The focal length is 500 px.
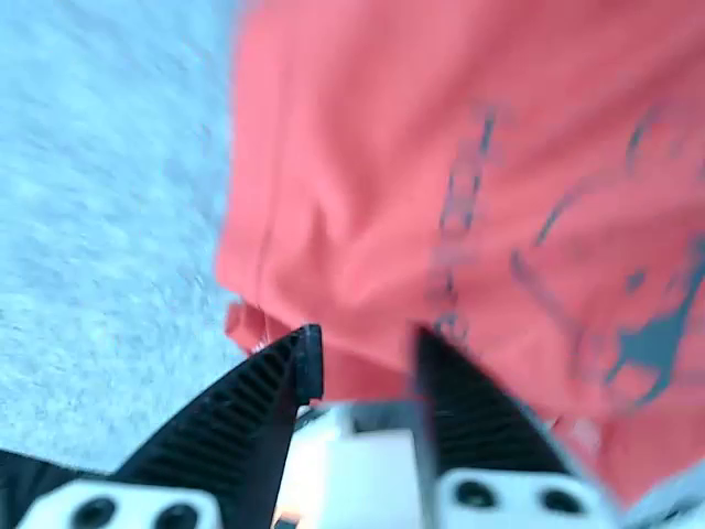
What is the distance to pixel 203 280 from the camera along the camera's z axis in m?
0.232

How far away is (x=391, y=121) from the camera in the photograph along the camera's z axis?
0.195 metres

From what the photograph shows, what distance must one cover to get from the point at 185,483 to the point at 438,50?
16.1 centimetres

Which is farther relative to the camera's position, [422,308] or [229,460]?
[422,308]

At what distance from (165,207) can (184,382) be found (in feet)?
0.325

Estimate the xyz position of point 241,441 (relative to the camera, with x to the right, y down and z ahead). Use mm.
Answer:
(-17, 33, 91)

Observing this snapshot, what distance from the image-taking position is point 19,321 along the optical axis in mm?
246

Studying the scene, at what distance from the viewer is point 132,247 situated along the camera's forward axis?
0.736 ft

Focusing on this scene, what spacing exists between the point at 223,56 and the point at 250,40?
0.042 ft

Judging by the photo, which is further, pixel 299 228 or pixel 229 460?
pixel 299 228

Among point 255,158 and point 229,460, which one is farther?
point 255,158

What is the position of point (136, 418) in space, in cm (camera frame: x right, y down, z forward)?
(-11.2, 8.9, 27.9)

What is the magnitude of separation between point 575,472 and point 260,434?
54 millimetres

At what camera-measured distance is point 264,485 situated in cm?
9.3

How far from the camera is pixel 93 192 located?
211 mm

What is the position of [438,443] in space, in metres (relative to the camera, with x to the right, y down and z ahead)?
(0.017, 0.032, 0.087)

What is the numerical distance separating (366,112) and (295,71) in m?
0.031

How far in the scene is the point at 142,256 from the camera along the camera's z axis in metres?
0.226

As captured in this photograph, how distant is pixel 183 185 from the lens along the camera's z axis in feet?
0.688

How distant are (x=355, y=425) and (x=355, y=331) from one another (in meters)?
0.049

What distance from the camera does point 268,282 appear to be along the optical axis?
228mm
